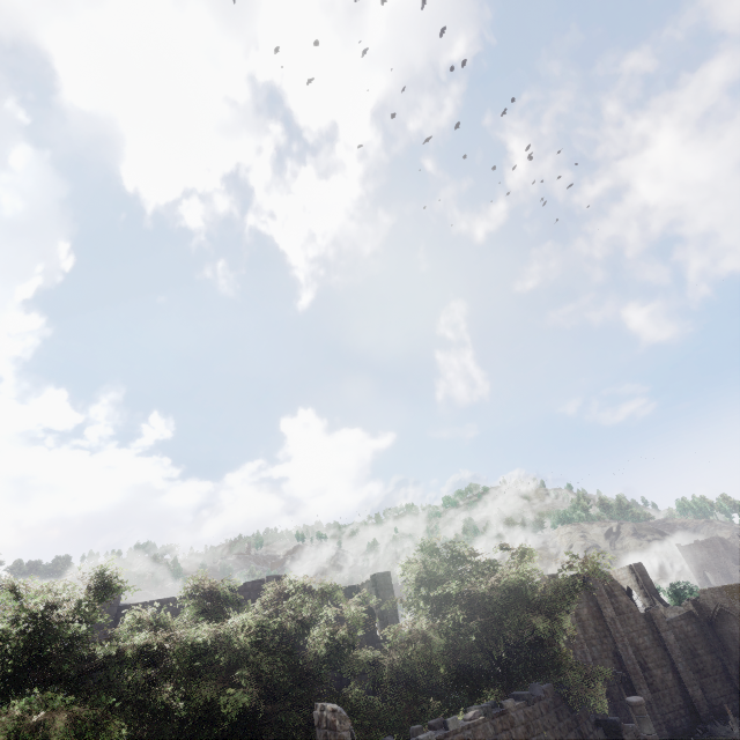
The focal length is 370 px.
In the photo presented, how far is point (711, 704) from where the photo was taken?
32.4 metres

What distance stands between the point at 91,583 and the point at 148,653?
9.27 ft

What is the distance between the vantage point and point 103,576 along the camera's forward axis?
39.6ft

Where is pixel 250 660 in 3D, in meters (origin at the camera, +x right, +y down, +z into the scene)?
(-3.94, 9.57, 12.17)

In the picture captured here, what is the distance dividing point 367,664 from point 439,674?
344cm

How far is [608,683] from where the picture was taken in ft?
106

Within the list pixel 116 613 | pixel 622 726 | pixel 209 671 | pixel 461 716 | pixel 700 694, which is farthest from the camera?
pixel 700 694

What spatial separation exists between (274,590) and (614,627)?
113ft

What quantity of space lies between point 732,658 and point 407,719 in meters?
39.6

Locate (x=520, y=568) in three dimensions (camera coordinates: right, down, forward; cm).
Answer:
(705, 926, 1728)

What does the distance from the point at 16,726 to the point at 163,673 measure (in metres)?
4.79

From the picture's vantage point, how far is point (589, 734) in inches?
596

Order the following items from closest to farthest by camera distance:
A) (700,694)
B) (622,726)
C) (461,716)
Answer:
(461,716) → (622,726) → (700,694)

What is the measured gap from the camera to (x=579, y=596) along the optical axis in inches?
1422

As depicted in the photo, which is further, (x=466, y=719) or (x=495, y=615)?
(x=495, y=615)

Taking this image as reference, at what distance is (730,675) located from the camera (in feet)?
111

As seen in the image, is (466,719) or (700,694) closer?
(466,719)

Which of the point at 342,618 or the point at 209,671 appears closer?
the point at 209,671

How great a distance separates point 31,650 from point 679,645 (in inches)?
1934

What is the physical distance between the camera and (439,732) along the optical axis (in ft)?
39.1

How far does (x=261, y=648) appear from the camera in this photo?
13508 millimetres

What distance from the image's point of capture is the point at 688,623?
1419 inches

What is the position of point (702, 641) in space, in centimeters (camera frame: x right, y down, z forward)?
(3170, 2585, 3528)
